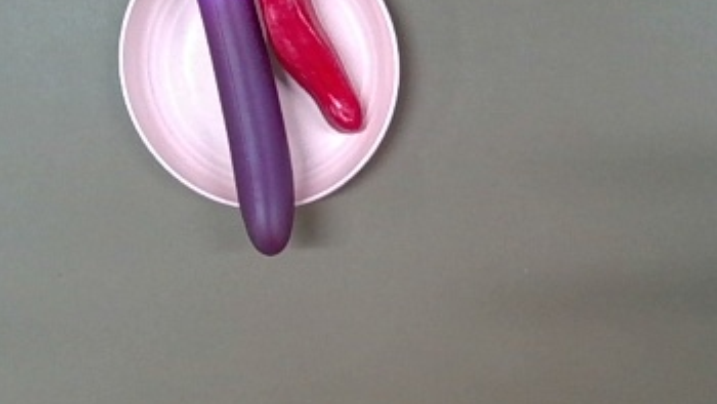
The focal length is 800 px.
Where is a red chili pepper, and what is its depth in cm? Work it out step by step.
Pixel: (298, 37)
Edge pixels: (262, 19), (312, 2)
Span in the image = √((312 - 262)² + (19 - 2)²) = 53 px
Real span ≈ 3.6 cm
Distance = focal length · real span / span in the image = 800 · 3.6 / 53 = 54.3 cm
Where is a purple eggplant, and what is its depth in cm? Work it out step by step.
Pixel: (242, 68)
Edge pixels: (214, 66), (268, 54)
Span in the image = √((268 - 214)² + (66 - 54)²) = 55 px
Real span ≈ 3.7 cm
Distance = focal length · real span / span in the image = 800 · 3.7 / 55 = 53.8 cm
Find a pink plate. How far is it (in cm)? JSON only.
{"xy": [166, 72], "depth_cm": 57.2}
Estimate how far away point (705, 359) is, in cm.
62.5
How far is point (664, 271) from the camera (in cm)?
60.8
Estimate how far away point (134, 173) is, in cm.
60.0
